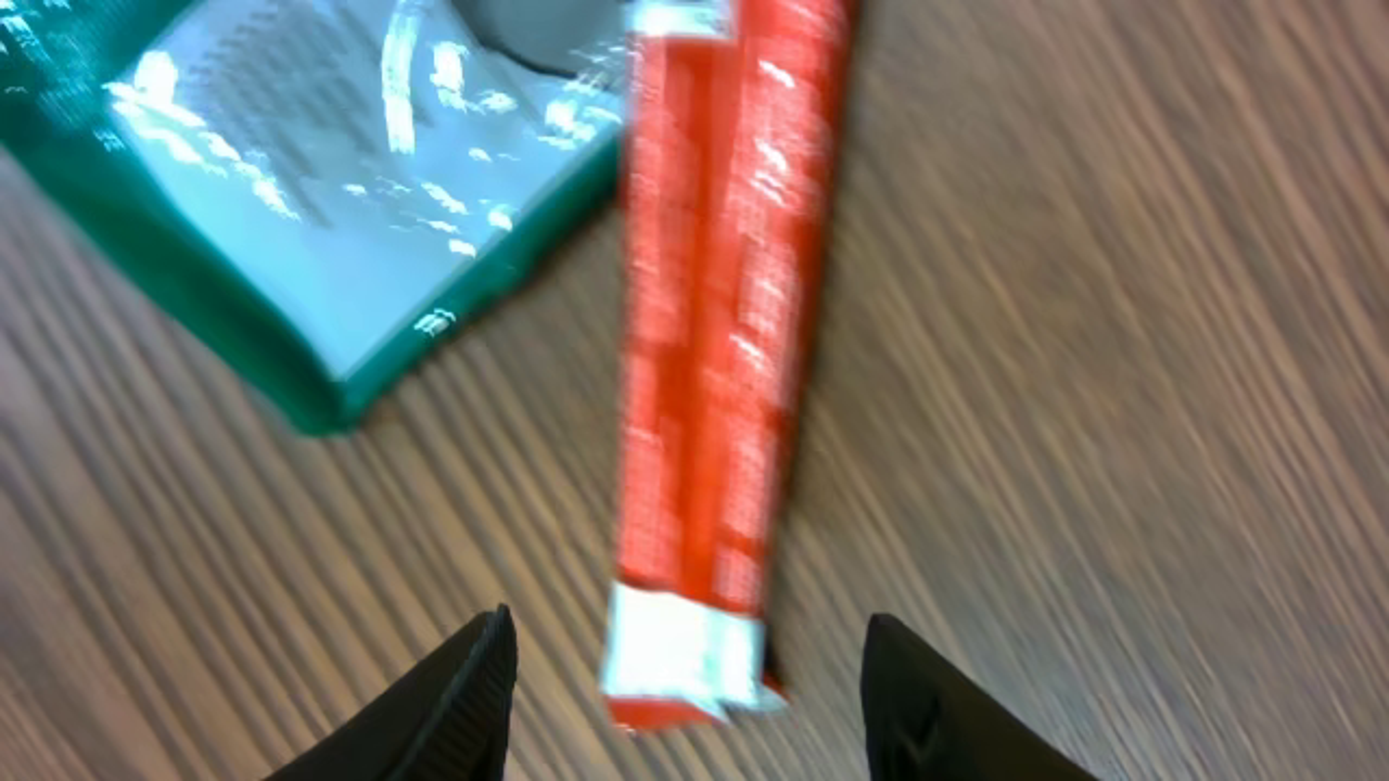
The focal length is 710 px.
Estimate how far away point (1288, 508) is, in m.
0.109
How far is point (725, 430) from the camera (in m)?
0.109
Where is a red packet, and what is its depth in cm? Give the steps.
Location: (741, 63)
Edge pixels: (626, 358), (800, 367)
Span in the image = sqrt((800 - 626)**2 + (367 - 358)**2) = 174 px
True span ~ 2.7 cm
Distance = focal length * true span / span in the image = 710 * 2.7 / 174 = 11.0 cm
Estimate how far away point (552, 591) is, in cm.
13.3
